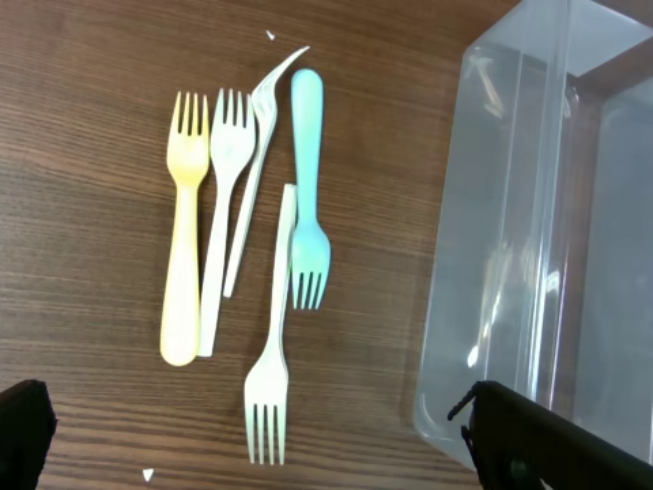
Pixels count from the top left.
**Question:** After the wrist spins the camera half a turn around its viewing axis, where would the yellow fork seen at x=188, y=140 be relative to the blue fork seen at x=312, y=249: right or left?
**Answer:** right

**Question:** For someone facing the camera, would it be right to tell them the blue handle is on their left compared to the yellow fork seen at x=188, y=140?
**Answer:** yes

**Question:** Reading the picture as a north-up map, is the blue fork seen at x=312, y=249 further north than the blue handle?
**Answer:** no

